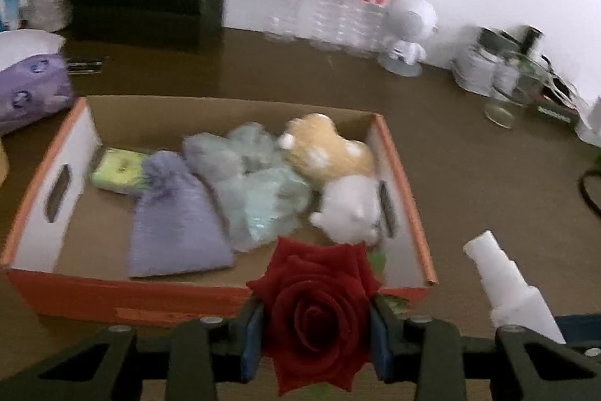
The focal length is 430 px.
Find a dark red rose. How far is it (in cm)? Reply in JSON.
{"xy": [315, 317], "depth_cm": 13.7}
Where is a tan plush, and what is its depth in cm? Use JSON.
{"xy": [327, 152], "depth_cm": 40.7}
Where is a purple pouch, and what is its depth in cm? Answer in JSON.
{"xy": [176, 223], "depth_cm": 37.0}
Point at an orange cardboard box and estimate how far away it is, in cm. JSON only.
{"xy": [116, 300], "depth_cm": 28.3}
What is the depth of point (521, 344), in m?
0.083
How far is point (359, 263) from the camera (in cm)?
15.3
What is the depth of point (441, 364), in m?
0.079
